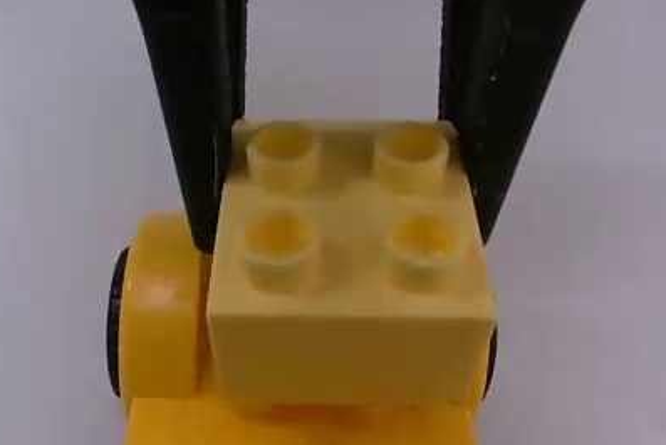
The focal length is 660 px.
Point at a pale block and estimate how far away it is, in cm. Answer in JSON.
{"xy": [349, 316], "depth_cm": 7.6}
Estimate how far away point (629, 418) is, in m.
0.12
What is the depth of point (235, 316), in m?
0.08
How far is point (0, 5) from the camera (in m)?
0.20
